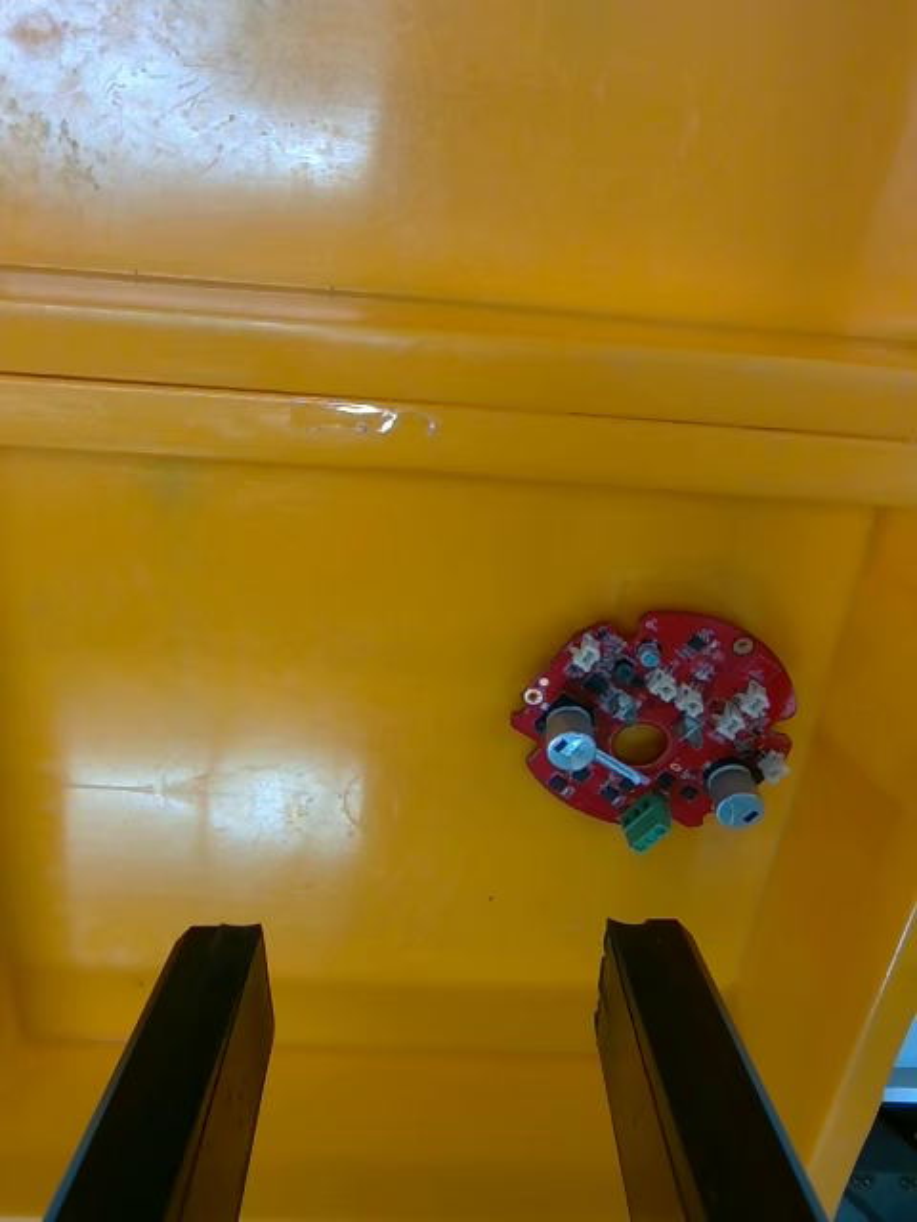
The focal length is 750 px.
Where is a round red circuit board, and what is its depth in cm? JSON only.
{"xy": [702, 690], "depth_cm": 24.5}
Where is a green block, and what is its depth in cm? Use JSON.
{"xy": [648, 821], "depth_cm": 26.2}
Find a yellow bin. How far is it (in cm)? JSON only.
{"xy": [306, 409], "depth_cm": 15.9}
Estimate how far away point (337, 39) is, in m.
0.187
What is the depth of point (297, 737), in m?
0.262
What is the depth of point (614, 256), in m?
0.208
